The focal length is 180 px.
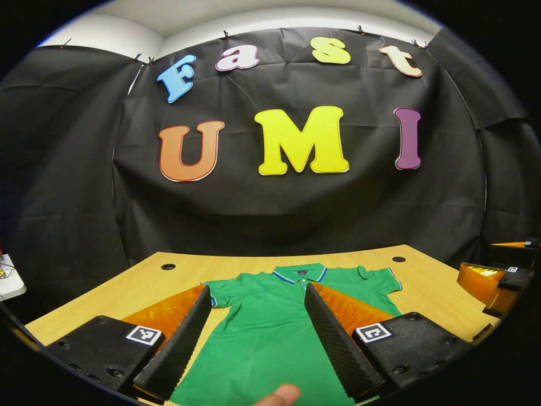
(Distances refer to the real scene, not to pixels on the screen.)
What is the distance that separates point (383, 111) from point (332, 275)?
800 mm

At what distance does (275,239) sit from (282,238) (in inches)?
1.03

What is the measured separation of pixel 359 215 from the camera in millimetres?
673

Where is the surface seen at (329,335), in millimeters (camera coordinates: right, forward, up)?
(38, 76, -89)

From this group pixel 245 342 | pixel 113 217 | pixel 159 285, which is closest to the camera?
pixel 245 342

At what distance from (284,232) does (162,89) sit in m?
1.021

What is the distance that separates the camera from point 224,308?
1.058ft

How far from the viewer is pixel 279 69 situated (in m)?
0.621

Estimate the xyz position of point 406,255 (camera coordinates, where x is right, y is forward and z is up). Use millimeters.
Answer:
(518, 511, -219)

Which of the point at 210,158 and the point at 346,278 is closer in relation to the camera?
the point at 346,278

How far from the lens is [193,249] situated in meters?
0.678

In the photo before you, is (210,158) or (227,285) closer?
(227,285)

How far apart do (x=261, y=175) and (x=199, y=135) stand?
0.324 meters

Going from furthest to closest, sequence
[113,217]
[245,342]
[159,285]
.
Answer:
[113,217]
[159,285]
[245,342]

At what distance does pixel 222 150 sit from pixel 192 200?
249mm

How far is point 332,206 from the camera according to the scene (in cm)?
66.3

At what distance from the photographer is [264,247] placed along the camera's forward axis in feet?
2.202

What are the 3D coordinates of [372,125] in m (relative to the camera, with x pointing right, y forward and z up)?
(0.439, 0.612, 0.371)

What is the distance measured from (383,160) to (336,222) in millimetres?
357

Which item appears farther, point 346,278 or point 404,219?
point 404,219

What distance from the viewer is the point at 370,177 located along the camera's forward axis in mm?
648

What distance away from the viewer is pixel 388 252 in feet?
1.849

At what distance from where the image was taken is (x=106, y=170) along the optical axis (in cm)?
55.2
